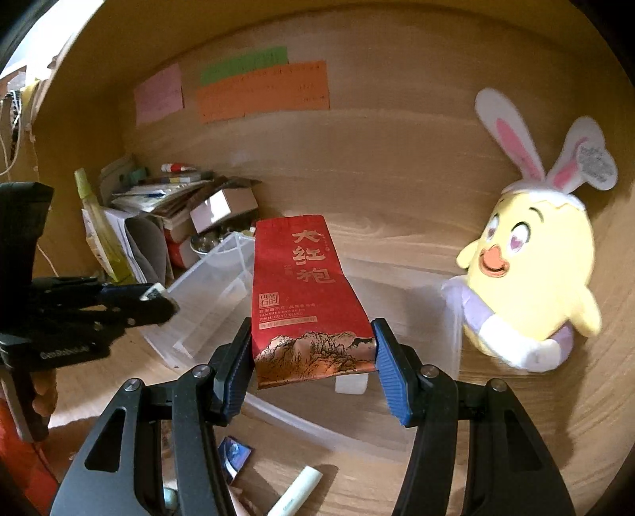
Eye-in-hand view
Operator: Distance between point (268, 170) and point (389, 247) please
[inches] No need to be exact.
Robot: 8 inches.
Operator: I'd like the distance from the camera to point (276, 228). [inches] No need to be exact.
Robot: 7 inches.
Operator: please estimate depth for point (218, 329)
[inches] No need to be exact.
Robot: 10 inches.
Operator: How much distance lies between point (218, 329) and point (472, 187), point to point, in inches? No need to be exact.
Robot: 14 inches.
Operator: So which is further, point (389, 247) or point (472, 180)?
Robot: Point (389, 247).
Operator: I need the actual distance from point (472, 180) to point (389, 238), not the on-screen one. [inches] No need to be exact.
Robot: 5 inches.
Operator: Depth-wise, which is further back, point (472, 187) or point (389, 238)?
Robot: Point (389, 238).
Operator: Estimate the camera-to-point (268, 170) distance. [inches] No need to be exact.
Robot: 13 inches.
